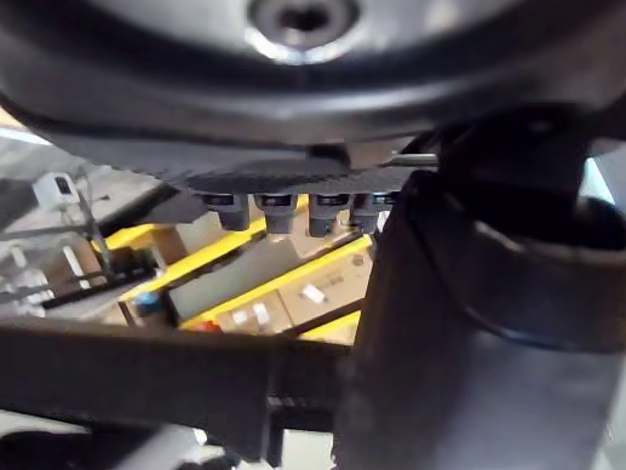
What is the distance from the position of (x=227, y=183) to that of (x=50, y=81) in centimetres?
3.5

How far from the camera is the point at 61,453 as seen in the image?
13.0 cm

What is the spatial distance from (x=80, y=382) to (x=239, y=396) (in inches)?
2.29

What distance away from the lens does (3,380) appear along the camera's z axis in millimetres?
124

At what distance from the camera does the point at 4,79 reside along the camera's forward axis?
0.052 metres

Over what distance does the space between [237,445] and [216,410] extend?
0.54 inches

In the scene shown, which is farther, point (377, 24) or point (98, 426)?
point (98, 426)

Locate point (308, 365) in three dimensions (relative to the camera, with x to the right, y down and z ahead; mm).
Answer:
(-2, 47, 128)

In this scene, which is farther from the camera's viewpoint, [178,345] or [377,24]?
[178,345]

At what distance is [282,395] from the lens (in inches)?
4.85

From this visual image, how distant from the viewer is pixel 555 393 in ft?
0.165

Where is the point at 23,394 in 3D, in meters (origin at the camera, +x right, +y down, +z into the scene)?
(-0.104, 0.057, 0.123)

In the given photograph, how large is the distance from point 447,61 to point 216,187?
5.4cm

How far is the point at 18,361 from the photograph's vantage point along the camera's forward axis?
0.416ft

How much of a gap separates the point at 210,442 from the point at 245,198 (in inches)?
3.34

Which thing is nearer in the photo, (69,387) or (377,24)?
(377,24)

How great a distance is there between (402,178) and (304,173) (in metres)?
0.024

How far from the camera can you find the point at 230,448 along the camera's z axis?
118 millimetres

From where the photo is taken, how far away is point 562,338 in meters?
0.048

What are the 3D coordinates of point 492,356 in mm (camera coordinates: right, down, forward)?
(24, 17, 49)

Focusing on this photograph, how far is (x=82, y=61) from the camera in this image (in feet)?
0.159
